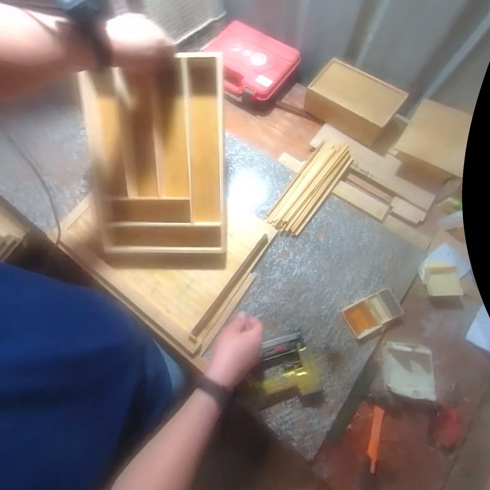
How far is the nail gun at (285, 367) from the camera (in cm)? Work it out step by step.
Edges: (247, 379), (321, 379)
Actual size ≈ 17.7 cm
Apparent size = 321 − 247 = 74 px
Focal length ≈ 220 px
Depth = focal length × actual size / apparent size = 220 × 17.7 / 74 = 52.6 cm
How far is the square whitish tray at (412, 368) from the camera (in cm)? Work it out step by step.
Edges: (408, 344), (408, 398)
Actual size ≈ 12.9 cm
Apparent size = 398 − 344 = 54 px
Depth = focal length × actual size / apparent size = 220 × 12.9 / 54 = 52.6 cm
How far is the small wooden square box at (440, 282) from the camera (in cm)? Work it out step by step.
Edges: (422, 280), (459, 280)
Actual size ≈ 9.5 cm
Apparent size = 459 − 422 = 37 px
Depth = focal length × actual size / apparent size = 220 × 9.5 / 37 = 56.5 cm
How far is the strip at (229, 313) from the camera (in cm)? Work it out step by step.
Edges: (254, 273), (198, 355)
Actual size ≈ 25.7 cm
Apparent size = √((254 − 198)² + (355 − 273)²) = 99 px
Depth = focal length × actual size / apparent size = 220 × 25.7 / 99 = 57.1 cm
